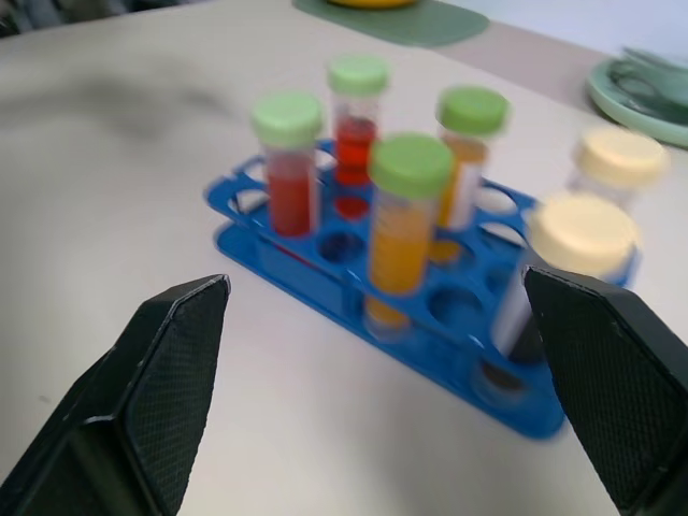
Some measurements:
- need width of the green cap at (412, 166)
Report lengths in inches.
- Approximately 1.3in.
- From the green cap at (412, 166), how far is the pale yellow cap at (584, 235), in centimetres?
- Approximately 6.7cm.
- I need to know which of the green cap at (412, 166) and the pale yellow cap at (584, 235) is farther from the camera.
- The green cap.
